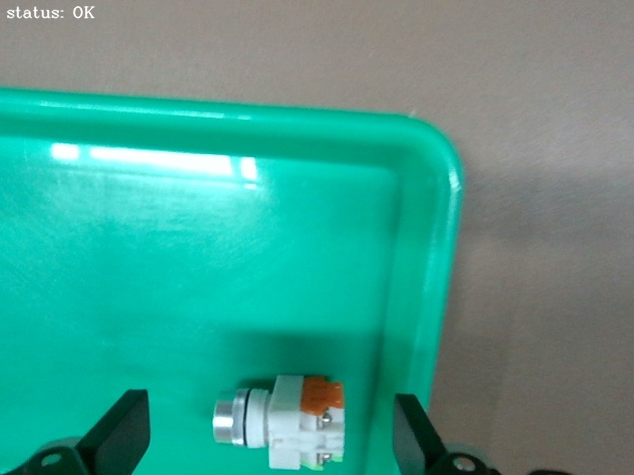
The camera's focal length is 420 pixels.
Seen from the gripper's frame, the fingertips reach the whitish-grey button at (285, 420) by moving 0.005 m to the right, 0.012 m down and 0.022 m forward.
